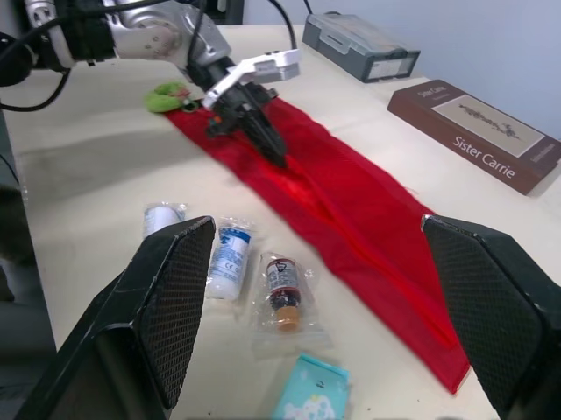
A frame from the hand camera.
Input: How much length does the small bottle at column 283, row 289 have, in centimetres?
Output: Approximately 6.4 cm.
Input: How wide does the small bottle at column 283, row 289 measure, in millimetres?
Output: Around 27 mm across.
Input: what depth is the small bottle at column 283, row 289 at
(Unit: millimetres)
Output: 297 mm or so.
